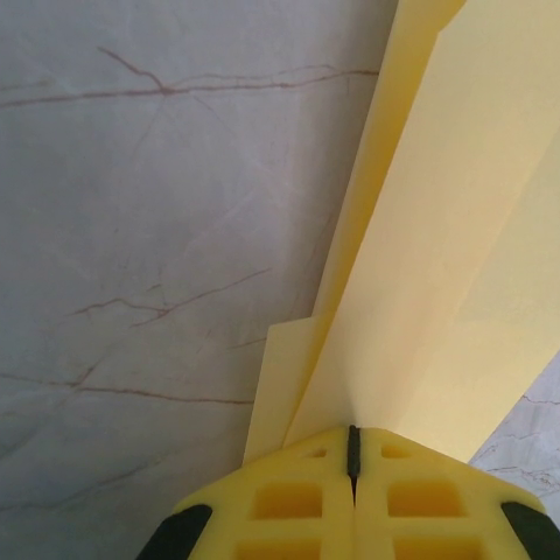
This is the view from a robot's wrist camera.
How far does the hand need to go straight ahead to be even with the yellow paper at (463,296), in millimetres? ~20mm
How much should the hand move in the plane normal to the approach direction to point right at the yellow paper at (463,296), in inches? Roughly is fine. right 1in, up 1in
